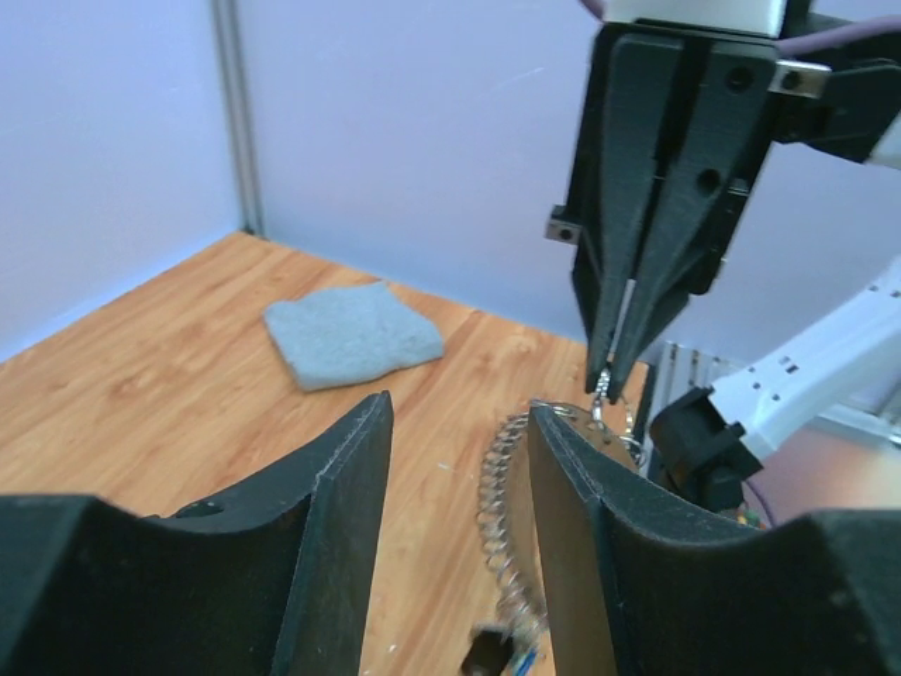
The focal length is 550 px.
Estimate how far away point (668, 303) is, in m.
0.21
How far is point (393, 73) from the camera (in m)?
0.74
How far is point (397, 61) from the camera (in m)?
0.73
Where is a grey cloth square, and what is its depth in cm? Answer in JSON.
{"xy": [352, 334], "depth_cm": 71.4}
